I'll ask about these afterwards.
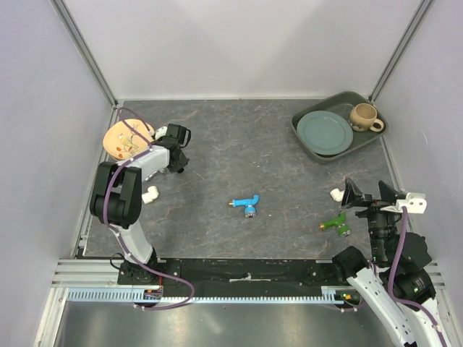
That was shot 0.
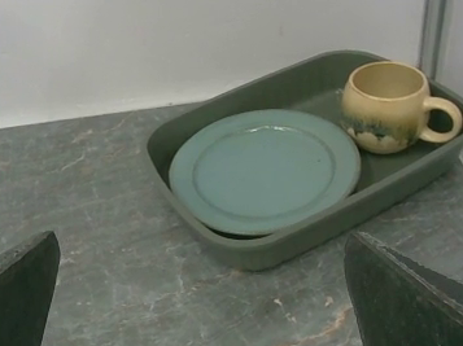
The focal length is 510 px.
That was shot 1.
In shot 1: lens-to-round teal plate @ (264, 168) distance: 0.600 metres.
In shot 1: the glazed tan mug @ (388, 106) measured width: 0.105 metres.
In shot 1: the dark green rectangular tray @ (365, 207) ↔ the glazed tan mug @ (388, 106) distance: 0.123 metres.
